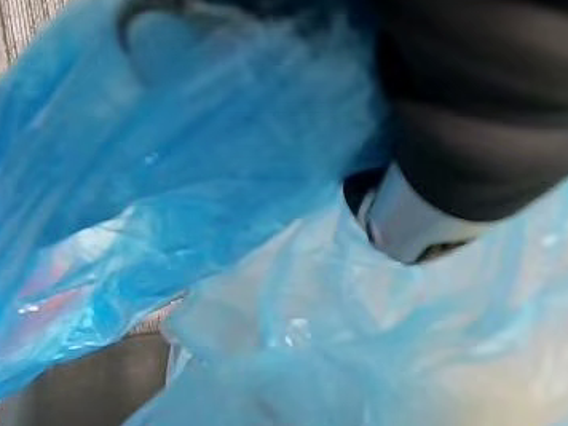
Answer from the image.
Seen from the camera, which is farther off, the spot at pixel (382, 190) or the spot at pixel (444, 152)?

spot at pixel (382, 190)

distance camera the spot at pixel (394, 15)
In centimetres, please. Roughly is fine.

6

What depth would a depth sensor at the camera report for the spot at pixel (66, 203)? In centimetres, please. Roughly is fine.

10

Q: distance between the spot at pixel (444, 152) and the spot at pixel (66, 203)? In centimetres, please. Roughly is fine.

8

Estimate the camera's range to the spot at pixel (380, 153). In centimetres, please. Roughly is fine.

10

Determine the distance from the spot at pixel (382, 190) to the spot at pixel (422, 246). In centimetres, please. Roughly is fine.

2

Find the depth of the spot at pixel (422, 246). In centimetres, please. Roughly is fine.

10

